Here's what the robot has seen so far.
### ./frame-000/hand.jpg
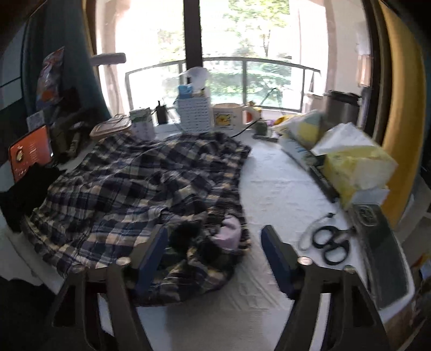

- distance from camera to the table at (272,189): 264mm.
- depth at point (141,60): 1561mm.
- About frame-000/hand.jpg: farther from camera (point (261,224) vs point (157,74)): Point (157,74).
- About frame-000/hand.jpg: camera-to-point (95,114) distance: 500mm.
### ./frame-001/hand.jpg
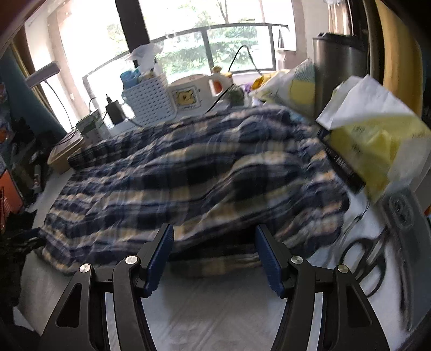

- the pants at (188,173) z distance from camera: 157mm.
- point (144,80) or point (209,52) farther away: Point (209,52).
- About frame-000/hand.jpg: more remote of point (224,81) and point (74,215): Point (224,81).
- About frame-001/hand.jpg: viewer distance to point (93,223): 160mm.
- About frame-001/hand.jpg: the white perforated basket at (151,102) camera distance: 329mm.
